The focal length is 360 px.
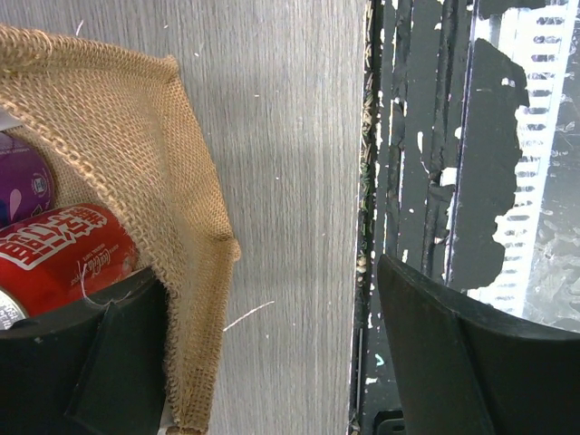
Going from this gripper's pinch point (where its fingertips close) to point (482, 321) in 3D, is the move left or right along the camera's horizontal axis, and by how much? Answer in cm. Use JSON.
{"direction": "right", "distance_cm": 4.5}

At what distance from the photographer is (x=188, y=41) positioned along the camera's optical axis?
21.8 cm

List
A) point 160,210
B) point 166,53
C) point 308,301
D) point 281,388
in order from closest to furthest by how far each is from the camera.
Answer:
point 160,210, point 166,53, point 308,301, point 281,388

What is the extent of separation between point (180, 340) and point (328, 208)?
0.154 m

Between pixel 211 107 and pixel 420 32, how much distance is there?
142mm

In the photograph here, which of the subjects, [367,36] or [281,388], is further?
[281,388]

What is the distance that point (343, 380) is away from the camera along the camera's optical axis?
0.970 ft

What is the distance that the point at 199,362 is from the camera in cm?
13.5

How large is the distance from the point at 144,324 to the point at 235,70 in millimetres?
176

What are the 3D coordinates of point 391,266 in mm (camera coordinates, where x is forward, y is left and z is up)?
(129, -37, -17)

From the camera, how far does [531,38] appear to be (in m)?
0.229

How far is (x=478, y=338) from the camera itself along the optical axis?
2.81 inches

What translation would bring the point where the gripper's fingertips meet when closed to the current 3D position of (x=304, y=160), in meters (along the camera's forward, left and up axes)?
(0.094, -0.012, 0.057)

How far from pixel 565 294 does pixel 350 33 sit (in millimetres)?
264

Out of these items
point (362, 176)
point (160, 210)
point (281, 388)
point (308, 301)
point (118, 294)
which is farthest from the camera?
point (281, 388)

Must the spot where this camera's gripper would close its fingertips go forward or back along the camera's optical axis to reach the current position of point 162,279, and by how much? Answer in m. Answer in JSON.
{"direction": "back", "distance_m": 0.040}

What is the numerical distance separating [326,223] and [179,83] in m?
0.134

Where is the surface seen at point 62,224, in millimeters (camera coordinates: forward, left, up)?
(183, 119, -3)

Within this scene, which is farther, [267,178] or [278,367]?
[278,367]

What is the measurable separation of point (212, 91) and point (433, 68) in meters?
0.145

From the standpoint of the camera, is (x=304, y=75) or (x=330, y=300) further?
(x=330, y=300)

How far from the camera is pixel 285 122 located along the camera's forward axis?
0.235 meters

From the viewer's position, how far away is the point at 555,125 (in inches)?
9.66

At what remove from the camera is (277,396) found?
296 millimetres

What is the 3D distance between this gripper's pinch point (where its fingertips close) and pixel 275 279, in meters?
0.120

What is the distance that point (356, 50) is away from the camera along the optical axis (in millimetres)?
226

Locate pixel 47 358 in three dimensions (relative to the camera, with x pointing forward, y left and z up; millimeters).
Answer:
(59, 41, -24)
